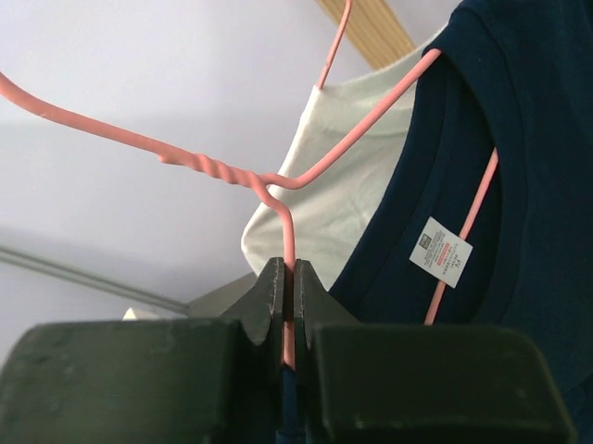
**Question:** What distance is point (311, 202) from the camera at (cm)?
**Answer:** The camera is 32.5 cm from point (311, 202).

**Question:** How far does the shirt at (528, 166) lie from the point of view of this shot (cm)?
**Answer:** It's roughly 19.2 cm from the lens.

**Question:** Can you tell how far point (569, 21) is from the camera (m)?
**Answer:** 0.182 m, roughly.

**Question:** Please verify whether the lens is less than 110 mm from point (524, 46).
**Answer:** no

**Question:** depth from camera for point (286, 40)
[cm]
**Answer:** Estimated at 47.7 cm.

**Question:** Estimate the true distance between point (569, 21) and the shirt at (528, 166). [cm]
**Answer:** Best guess: 7.4 cm.

